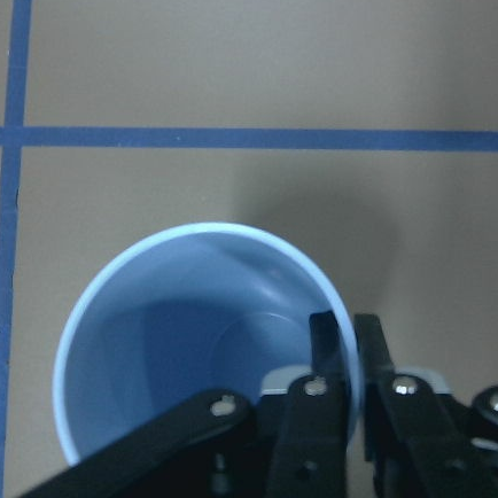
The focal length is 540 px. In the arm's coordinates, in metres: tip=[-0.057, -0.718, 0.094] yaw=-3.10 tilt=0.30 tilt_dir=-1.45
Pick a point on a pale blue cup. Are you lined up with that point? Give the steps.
Pale blue cup: at (162, 337)
Spot straight below the gripper: (346, 350)
Offset right in the picture ≈ -0.064 m
Offset up in the picture ≈ 0.001 m
Picture right, in the arm's axes = (cos(yaw), sin(yaw)) = (cos(-3.10), sin(-3.10)) = (-0.999, -0.042)
Picture up, in the arm's axes = (-sin(yaw), cos(yaw)) = (0.042, -0.999)
Move = offset right · picture right + offset up · picture up = -0.064 · (-0.999, -0.042) + 0.001 · (0.042, -0.999) = (0.064, 0.002) m
Target = tip + move = (-0.057, -0.718) + (0.064, 0.002) = (0.007, -0.716) m
Distance to move = √(0.064² + 0.002²) = 0.064 m
Lined up (within 0.02 m)? 0.064 ≥ 0.02, so no
